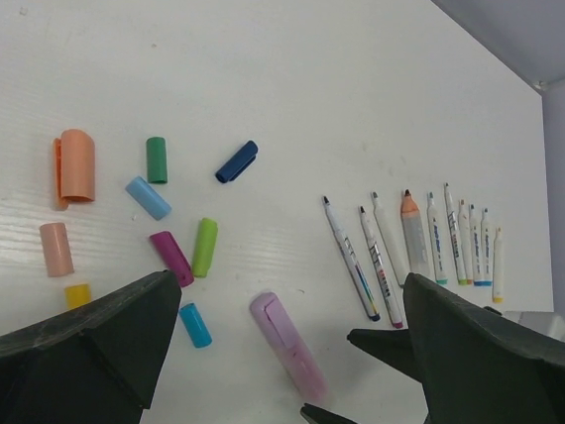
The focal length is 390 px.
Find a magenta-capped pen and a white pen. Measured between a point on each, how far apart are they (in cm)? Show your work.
Magenta-capped pen: pixel (270, 314), depth ≈ 29.5 cm
White pen: pixel (347, 250), depth ≈ 36.7 cm
Difference across the image ≈ 8.2 cm
Depth difference = 36.7 − 29.5 = 7.2 cm
Total distance = √(difference across the image² + depth difference²) = √(8.2² + 7.2²) = 10.9 cm
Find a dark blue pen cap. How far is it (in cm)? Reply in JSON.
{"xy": [243, 158], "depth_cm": 30.1}
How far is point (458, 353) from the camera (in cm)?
9.7
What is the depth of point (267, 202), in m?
0.323
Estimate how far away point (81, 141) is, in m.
0.221
